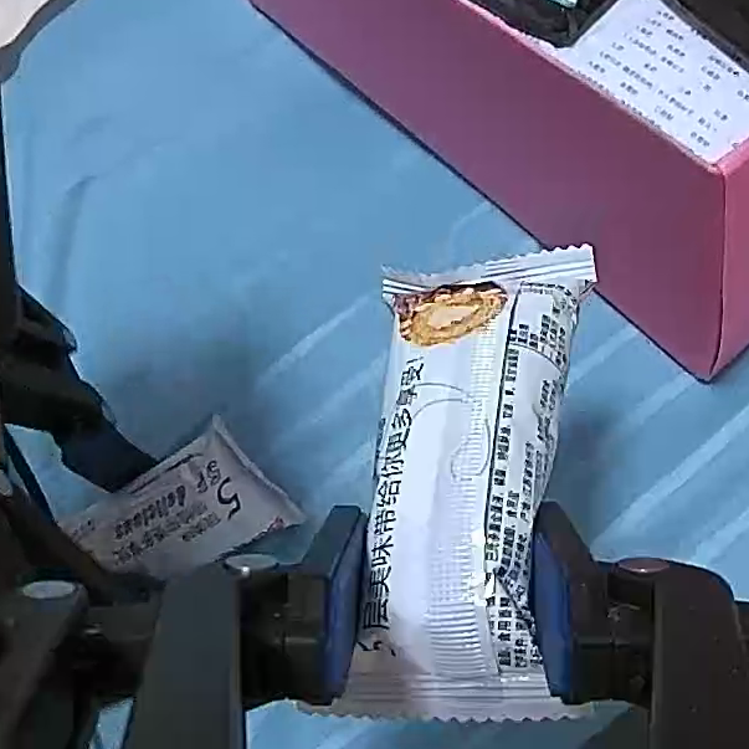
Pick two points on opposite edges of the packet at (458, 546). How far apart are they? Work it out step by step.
Actual span ≈ 7.1 cm
Edges: (448, 715), (476, 265)
Span in pixels = √((476 - 448)² + (715 - 265)²) = 451 px
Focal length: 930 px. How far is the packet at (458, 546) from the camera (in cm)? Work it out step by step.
Distance = focal length × actual span / span in pixels = 930 × 7.1 / 451 = 14.6 cm
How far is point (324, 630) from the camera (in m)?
0.10
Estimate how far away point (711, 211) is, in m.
0.20
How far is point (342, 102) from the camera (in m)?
0.38
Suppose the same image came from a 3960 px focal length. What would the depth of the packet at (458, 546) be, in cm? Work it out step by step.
Distance = focal length × actual span / span in pixels = 3960 × 7.1 / 451 = 62.3 cm
